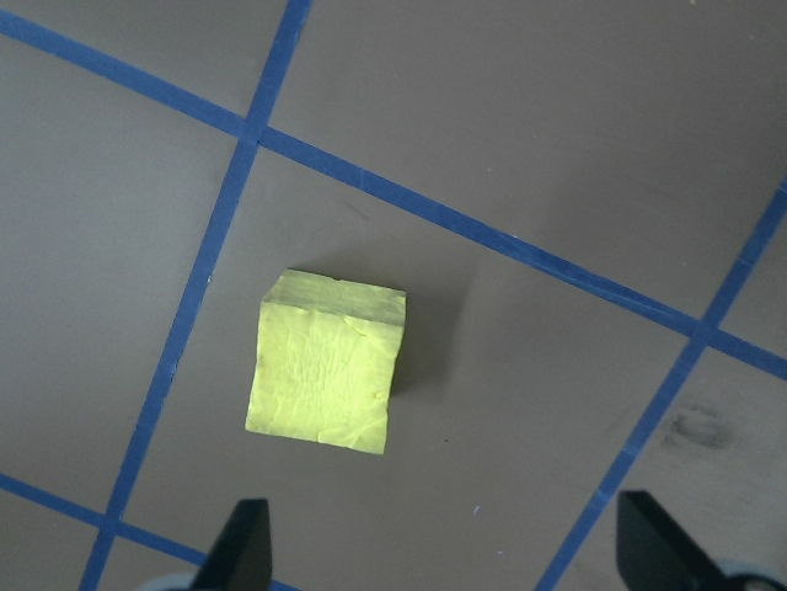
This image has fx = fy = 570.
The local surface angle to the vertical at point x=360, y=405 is 88 degrees.
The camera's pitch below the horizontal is 75 degrees.
